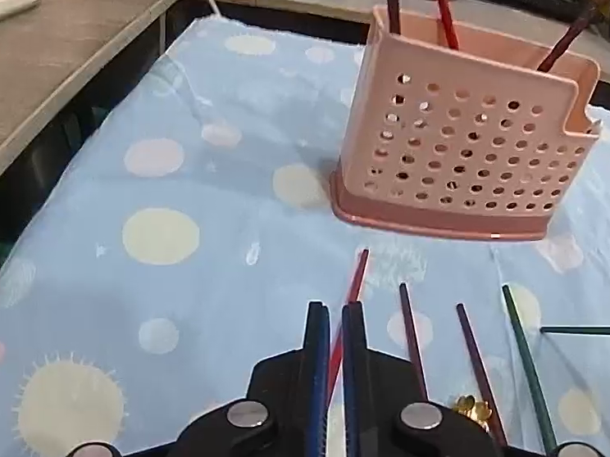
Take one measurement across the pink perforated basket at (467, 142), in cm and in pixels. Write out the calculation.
True size ≈ 15.9 cm
Edges: (444, 236), (496, 33)
Size in pixels = sqrt((496 - 444)^2 + (236 - 33)^2) = 210 px
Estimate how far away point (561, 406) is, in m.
0.277
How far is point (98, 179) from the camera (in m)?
0.359
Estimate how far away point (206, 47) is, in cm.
55.5
